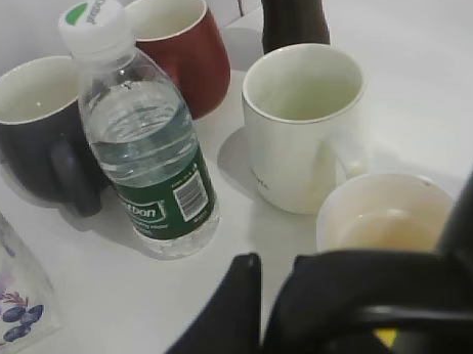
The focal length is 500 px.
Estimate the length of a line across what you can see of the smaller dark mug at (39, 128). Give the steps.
Real span ≈ 11.0 cm
Edge pixels: (20, 64), (62, 204)
Span in the image = sqrt((62 - 20)^2 + (204 - 64)^2) = 146 px
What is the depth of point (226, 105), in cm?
45.4
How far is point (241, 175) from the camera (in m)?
0.391
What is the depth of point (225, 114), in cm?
44.6
